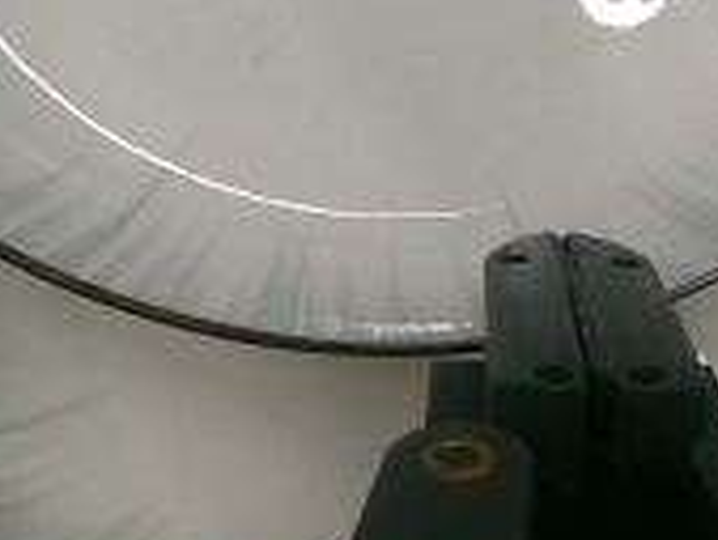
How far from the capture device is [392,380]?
0.427 ft

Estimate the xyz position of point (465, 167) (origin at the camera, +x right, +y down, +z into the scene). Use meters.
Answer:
(0.017, -0.016, 0.146)

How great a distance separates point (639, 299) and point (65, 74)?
0.09 m

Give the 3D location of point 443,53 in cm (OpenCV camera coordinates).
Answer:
(1.5, -3.6, 15.5)

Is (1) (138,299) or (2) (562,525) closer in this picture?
(2) (562,525)

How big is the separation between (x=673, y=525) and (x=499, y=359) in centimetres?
2.1

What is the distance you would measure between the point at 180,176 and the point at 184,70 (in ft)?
0.06

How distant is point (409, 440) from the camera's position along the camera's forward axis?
0.07 metres

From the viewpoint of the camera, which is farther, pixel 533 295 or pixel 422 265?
pixel 422 265

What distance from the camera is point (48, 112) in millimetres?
136

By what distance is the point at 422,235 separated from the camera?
5.49 inches

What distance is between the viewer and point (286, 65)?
0.15m

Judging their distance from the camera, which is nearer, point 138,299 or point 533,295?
point 533,295

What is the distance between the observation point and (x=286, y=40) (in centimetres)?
15.3

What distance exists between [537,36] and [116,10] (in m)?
0.07

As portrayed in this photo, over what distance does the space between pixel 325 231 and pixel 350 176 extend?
0.037ft

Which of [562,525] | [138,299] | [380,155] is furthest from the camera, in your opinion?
[380,155]

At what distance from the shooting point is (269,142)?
0.480 feet

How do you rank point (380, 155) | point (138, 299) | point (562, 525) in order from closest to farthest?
point (562, 525), point (138, 299), point (380, 155)

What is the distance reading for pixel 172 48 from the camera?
0.15 metres

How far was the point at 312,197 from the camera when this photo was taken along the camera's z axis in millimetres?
143

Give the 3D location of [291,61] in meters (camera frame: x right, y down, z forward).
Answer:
(-0.010, -0.033, 0.152)
